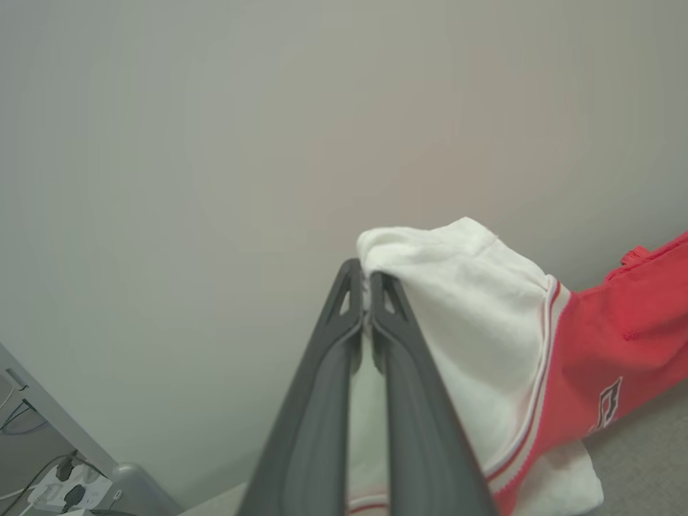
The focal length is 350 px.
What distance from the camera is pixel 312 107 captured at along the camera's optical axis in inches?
15.20

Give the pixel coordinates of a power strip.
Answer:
[67, 488]

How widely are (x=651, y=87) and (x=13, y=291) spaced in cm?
89.6

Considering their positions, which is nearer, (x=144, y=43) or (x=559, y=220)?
(x=144, y=43)

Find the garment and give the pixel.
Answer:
(654,314)

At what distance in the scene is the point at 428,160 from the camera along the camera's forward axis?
447mm

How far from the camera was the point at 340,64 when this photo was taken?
375mm

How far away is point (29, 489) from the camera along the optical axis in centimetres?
85.4

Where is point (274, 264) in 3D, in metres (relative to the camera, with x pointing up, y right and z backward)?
(-0.007, -0.087, -0.451)

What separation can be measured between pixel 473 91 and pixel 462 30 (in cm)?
7.0

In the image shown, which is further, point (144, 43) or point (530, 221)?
point (530, 221)

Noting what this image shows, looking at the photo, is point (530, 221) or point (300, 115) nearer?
point (300, 115)

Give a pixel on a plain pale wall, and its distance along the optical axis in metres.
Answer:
(254, 143), 0.386 metres

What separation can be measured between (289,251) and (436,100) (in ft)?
0.858

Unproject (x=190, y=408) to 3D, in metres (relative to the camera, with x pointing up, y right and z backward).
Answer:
(-0.215, -0.218, -0.508)

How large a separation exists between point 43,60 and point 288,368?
0.449 m

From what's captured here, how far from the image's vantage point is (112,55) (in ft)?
1.057

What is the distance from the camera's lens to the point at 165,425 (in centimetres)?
51.1

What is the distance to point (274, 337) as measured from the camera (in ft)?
1.622

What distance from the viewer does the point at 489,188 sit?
19.21 inches
